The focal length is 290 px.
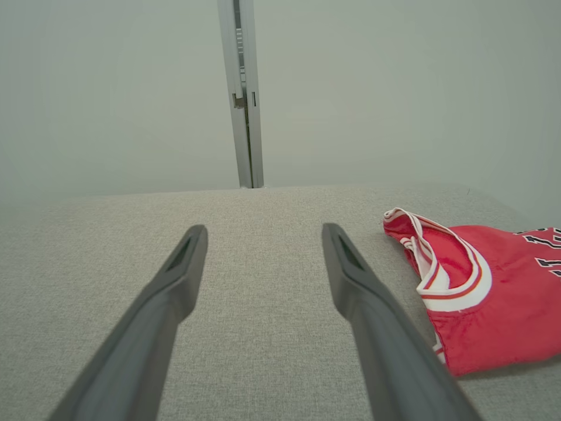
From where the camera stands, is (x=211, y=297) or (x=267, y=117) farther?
(x=267, y=117)

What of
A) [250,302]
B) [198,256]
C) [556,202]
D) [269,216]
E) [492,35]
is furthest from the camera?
[556,202]

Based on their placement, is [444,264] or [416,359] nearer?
[416,359]

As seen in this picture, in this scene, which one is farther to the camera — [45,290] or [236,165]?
[236,165]

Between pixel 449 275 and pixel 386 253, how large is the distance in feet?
0.263

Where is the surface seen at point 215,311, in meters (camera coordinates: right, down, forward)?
(-0.063, 0.100, 0.279)

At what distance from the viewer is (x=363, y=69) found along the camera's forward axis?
0.708 metres

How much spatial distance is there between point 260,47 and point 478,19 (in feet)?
1.602

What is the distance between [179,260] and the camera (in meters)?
0.088

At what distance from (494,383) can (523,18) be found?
2.625 feet

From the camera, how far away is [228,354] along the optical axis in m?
0.245

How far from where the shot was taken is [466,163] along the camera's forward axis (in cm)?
82.6

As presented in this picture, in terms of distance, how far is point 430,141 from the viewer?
0.795 metres

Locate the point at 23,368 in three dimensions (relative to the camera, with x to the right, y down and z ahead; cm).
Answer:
(-22.9, 14.2, 23.0)

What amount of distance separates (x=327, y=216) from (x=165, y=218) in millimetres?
248

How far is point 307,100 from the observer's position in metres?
0.739

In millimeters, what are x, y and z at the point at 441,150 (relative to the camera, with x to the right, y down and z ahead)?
(429, -161, 809)

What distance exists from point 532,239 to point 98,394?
41.4cm

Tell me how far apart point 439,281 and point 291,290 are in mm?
134

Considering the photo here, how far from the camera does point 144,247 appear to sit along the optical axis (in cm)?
36.8

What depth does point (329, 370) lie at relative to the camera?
235 mm

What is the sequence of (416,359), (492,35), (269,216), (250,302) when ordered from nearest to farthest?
(416,359) → (250,302) → (269,216) → (492,35)

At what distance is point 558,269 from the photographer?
29.2 centimetres
